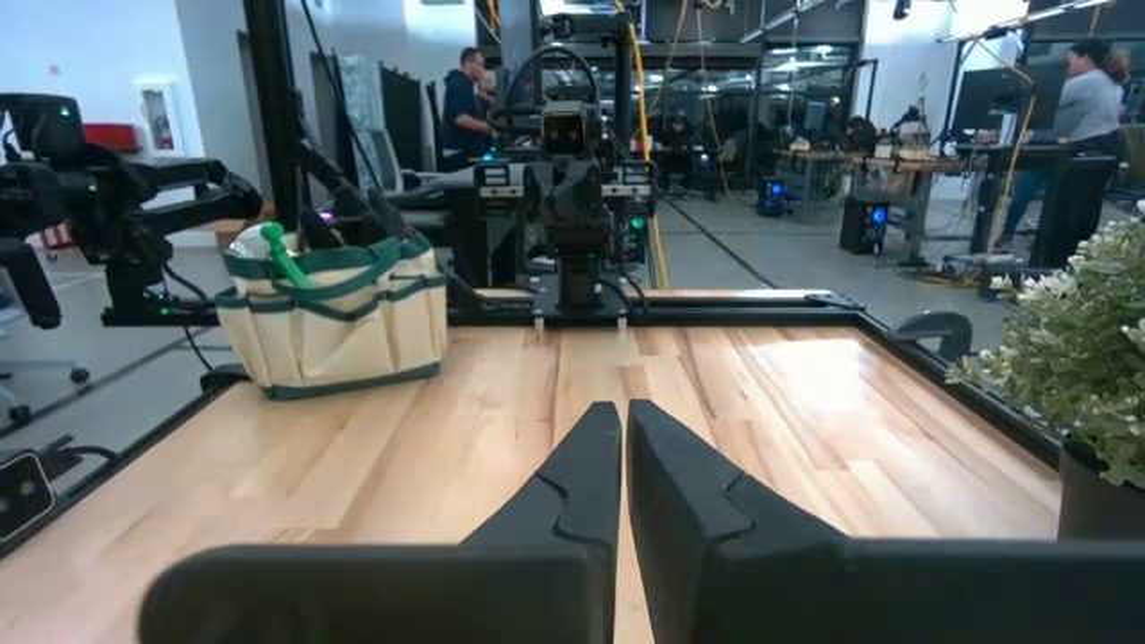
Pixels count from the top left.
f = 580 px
Input: how long the bag at [335, 337] is? I need it in meters. Leave out the unit.
Output: 0.198
Input: How wide is the bag at [335, 337], so I know how far to open the claw? I need it in meters. Leave out the unit.
Output: 0.136
